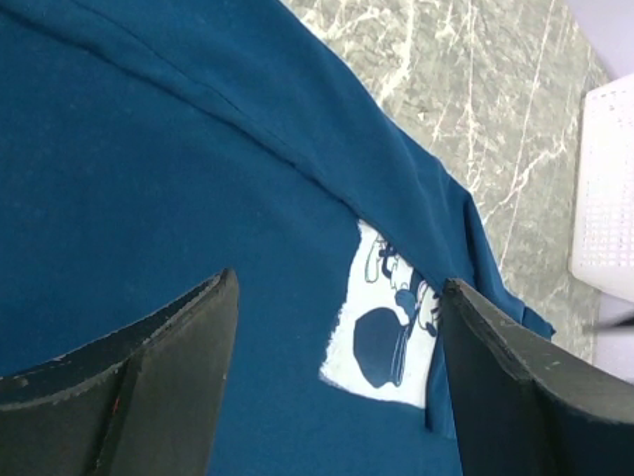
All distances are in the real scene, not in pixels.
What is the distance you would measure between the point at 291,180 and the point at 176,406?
239 mm

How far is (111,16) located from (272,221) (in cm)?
13.5

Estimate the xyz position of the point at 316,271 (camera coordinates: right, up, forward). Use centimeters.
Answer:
(0.0, -2.1, 35.5)

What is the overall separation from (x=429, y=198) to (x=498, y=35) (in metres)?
0.24

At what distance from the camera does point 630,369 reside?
85.4 cm

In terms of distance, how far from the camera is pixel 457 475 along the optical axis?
19.54 inches

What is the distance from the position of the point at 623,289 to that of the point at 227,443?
0.63 meters

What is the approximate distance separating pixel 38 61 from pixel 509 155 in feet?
1.58

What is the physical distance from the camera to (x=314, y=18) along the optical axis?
1.157 ft

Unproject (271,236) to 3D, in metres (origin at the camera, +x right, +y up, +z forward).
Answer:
(-0.026, 0.001, 0.325)

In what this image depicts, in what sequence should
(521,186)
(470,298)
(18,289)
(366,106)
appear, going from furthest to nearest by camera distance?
(521,186) > (366,106) > (18,289) > (470,298)

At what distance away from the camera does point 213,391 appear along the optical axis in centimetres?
13.2

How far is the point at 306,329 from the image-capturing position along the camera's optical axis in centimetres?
35.0

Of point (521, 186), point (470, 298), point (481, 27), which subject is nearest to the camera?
point (470, 298)

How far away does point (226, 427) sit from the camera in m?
0.31

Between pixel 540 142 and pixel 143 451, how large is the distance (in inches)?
25.83

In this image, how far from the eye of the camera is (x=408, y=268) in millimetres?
437

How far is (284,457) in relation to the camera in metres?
0.34

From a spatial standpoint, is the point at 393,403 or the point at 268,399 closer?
the point at 268,399

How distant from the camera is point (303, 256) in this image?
0.35 meters

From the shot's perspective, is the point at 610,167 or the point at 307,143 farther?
the point at 610,167

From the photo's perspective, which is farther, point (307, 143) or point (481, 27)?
point (481, 27)

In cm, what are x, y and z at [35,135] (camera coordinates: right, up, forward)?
(-11.4, 4.2, 23.0)
